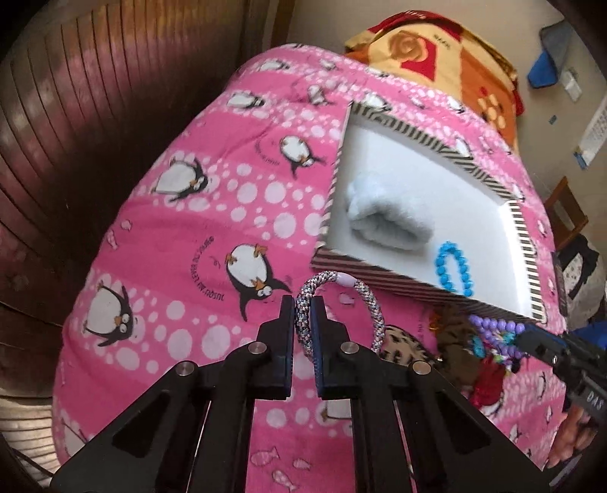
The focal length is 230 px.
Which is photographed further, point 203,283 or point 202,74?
point 202,74

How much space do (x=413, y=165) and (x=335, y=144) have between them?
0.11 meters

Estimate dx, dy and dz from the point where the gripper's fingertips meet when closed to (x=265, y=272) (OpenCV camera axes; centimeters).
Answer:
(-2.6, -1.7, 4.0)

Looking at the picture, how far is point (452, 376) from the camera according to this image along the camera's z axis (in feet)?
0.40

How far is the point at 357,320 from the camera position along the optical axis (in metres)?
0.17

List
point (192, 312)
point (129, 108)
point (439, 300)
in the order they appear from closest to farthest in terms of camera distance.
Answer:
point (192, 312)
point (439, 300)
point (129, 108)

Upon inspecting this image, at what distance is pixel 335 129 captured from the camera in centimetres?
26.6

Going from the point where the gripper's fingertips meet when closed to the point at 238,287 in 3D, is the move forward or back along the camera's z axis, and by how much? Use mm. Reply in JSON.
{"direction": "forward", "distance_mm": 31}

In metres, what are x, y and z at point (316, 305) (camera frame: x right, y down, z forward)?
(0.008, 0.027, 0.109)

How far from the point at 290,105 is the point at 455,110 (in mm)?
383

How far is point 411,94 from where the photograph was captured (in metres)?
0.36

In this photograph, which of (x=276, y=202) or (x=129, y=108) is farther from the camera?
(x=129, y=108)

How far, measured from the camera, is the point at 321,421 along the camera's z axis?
13.0 cm

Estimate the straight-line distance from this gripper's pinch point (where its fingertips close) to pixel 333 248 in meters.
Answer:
0.07

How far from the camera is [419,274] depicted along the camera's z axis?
0.646ft

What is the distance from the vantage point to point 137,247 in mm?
155

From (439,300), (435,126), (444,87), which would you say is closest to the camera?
(439,300)

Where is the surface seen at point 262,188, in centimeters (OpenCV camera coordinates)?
(-3.4, -5.3, 20.1)

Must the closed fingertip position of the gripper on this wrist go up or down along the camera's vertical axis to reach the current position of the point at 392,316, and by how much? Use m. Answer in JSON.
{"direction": "down", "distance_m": 0.021}

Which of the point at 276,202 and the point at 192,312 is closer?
the point at 192,312

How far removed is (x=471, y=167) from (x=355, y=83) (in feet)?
0.81

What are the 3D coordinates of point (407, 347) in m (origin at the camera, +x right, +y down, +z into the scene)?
(0.074, 0.069, 0.140)

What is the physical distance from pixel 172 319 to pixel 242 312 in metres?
0.05

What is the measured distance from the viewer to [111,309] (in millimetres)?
128

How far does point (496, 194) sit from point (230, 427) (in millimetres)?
453

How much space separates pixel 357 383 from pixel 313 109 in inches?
12.45

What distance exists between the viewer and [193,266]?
0.523ft
